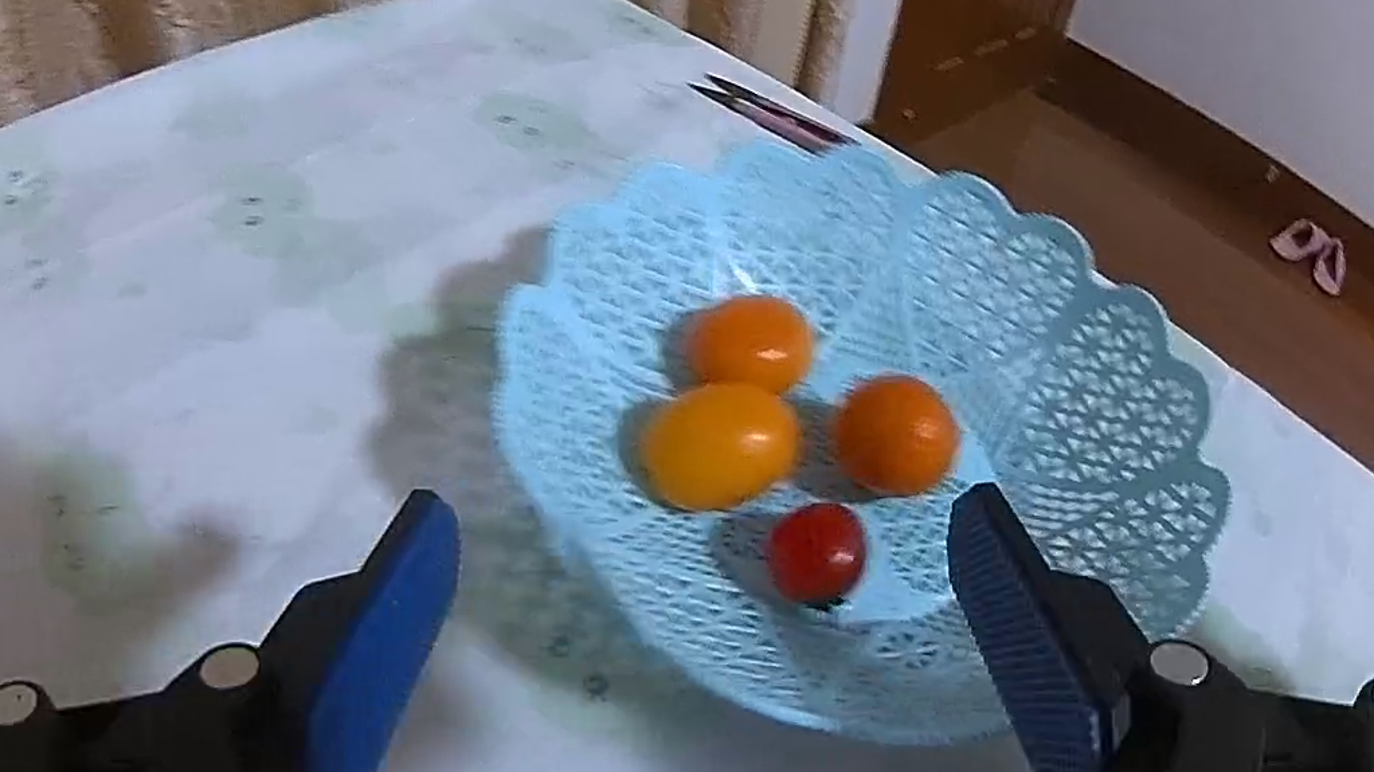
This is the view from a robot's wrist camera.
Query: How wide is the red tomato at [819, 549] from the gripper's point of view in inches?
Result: 1.0 inches
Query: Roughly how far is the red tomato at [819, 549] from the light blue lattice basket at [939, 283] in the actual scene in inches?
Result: 5.1 inches
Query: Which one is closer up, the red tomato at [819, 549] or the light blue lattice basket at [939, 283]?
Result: The red tomato
